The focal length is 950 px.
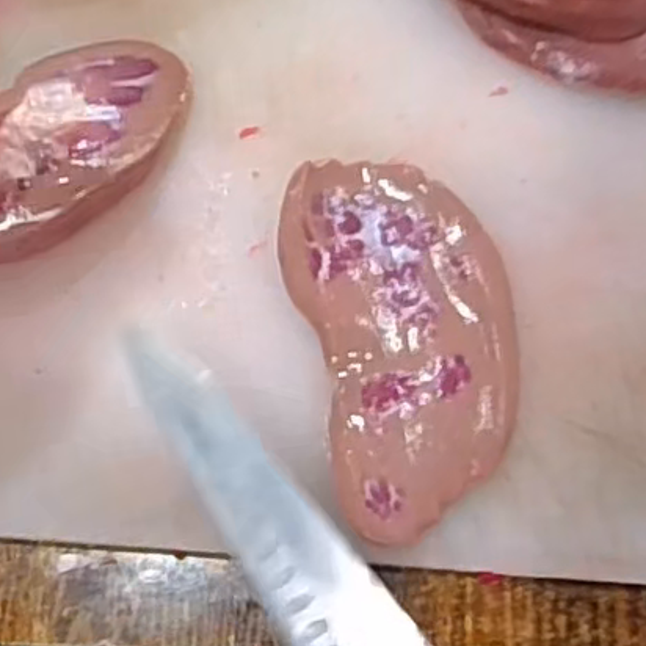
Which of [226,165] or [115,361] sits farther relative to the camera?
[226,165]

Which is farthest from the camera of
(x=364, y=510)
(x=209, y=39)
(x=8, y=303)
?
(x=209, y=39)

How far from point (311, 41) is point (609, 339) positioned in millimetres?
160

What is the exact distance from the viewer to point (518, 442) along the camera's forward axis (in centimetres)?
32.6

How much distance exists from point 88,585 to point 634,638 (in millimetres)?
192

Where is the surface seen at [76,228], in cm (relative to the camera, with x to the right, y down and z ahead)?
(-8.7, -3.2, 34.8)

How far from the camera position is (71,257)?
35.0 centimetres

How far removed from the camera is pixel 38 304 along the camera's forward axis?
34.7 cm

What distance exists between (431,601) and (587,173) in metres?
0.17

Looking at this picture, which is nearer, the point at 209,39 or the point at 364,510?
the point at 364,510

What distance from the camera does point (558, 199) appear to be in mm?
359

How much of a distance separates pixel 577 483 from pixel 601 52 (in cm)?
16.2

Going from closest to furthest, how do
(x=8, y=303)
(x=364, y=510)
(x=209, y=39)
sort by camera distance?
(x=364, y=510) → (x=8, y=303) → (x=209, y=39)

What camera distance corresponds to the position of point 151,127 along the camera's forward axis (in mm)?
362

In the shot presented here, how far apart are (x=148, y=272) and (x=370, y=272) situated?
3.15 inches

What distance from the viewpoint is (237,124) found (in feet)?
1.23

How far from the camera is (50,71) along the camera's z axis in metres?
0.37

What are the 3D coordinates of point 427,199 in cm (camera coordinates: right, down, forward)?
(3.6, -4.1, 34.1)

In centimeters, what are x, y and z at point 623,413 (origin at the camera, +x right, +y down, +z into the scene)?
(10.5, 3.2, 33.0)

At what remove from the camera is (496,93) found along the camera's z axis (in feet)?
1.22

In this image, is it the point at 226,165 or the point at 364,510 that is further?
the point at 226,165

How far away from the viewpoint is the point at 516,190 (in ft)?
1.18

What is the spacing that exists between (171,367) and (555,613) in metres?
0.16
